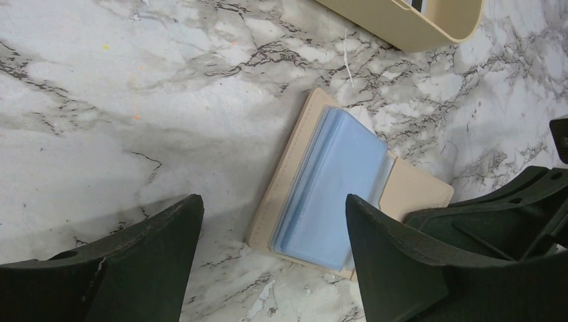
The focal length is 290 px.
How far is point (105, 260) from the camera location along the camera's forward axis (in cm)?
6.9

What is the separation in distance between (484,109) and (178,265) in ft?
1.149

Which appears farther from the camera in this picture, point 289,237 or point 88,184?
point 289,237

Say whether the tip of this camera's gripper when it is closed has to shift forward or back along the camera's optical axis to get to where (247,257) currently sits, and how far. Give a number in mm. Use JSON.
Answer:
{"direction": "forward", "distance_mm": 23}

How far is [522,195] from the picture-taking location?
0.219 m

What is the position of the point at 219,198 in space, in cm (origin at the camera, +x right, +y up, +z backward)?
(-3.7, -1.9, -16.0)

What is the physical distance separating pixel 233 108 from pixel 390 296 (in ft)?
0.388

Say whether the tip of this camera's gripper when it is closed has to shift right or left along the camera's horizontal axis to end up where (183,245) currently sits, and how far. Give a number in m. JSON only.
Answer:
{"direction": "left", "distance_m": 0.036}

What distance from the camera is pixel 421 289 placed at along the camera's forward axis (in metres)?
0.068

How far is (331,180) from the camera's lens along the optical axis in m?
0.184

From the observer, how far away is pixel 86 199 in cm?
12.7

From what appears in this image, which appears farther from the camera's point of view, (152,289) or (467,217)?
(467,217)

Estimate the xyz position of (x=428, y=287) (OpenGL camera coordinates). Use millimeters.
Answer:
(32, -27, -64)

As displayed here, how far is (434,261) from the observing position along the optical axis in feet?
0.216

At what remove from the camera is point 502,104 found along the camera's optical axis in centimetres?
34.4

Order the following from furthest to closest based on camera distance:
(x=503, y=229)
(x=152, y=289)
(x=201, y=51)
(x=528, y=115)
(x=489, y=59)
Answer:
(x=528, y=115) > (x=489, y=59) > (x=503, y=229) > (x=201, y=51) > (x=152, y=289)

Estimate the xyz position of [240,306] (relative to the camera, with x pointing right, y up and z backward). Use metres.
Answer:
(-0.028, -0.085, -0.173)

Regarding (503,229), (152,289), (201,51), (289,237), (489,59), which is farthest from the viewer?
(489,59)

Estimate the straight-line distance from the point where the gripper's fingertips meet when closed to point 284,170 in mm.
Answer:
32

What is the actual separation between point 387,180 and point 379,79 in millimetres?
79

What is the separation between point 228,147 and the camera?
0.527ft

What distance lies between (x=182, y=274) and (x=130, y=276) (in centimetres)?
4.2

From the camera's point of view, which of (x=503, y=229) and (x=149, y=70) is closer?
(x=149, y=70)

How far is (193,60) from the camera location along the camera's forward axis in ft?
0.480

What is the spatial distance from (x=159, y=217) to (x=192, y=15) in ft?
0.330

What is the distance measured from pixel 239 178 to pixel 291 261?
6.7 centimetres

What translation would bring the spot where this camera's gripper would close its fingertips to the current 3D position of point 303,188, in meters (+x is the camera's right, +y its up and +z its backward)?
(0.017, 0.004, -0.027)
